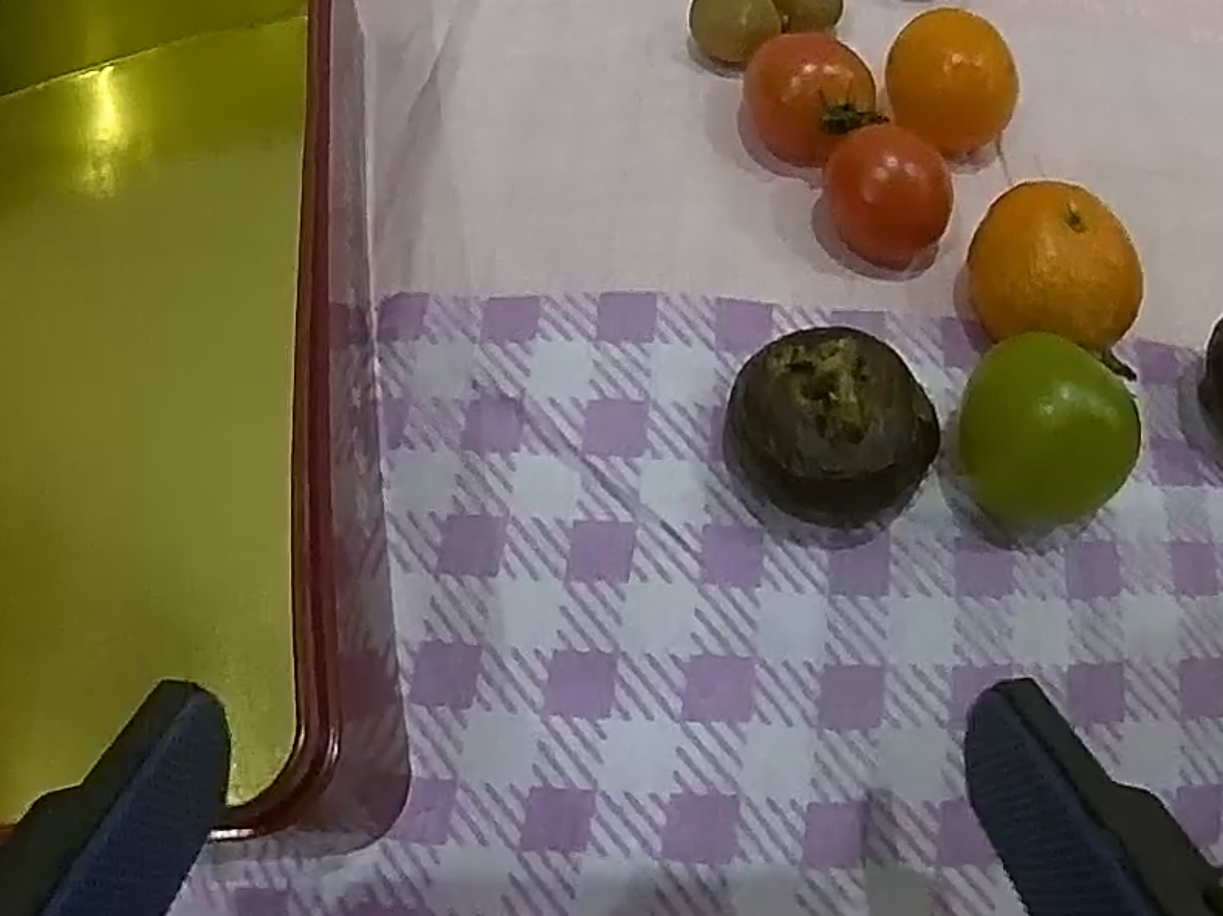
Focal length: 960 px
**Question:** which way does the green fruit at (1048, 421) need to move to get to the dark wrinkled fruit at (833, 427)? left or right?
**Answer:** left

**Question:** width of the dark wrinkled fruit at (833, 427) more than 0.9 inches?
**Answer:** yep

